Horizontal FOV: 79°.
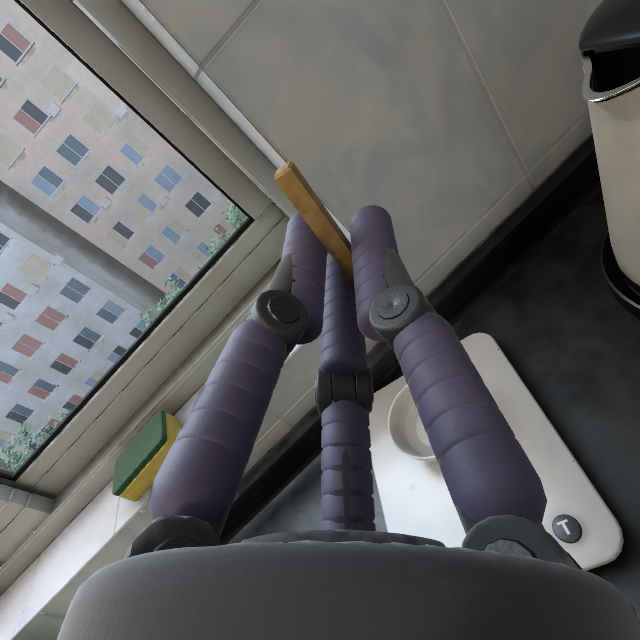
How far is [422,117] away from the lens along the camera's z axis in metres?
0.363

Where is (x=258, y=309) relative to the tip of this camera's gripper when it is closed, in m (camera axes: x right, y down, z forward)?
(-0.021, 0.018, -0.040)

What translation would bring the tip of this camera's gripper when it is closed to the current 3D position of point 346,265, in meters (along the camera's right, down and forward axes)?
(0.002, 0.003, -0.005)

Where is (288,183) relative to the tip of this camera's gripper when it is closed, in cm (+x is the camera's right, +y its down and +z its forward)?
(-1.5, -1.7, -2.2)

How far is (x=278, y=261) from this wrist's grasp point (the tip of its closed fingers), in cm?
42.6

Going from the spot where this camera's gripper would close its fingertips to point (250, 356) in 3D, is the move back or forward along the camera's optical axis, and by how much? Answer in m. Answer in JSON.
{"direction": "back", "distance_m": 0.048}

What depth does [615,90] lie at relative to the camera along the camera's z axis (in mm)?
198

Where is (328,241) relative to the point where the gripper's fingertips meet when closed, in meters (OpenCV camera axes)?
(-0.004, -0.003, -0.011)

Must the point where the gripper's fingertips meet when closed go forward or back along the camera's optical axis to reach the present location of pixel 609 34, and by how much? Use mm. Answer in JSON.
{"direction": "forward", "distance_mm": 88}

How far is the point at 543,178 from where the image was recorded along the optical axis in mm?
437

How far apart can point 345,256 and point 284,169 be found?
0.104 feet

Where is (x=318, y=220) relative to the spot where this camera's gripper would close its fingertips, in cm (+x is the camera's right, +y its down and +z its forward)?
(-0.7, -0.9, -1.5)

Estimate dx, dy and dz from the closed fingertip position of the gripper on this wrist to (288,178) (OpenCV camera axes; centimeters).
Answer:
(-1.5, -1.8, -2.3)

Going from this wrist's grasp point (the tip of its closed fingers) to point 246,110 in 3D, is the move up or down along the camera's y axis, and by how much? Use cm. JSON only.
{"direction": "up", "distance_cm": 15.0}

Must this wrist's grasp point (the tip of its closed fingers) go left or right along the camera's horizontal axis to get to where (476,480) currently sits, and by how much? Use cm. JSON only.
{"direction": "right", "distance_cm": 1.7}

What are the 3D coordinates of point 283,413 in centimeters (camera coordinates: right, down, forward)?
(-4.4, 11.4, 47.1)

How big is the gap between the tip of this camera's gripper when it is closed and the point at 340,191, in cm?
26.3

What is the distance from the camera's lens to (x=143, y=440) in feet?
1.610
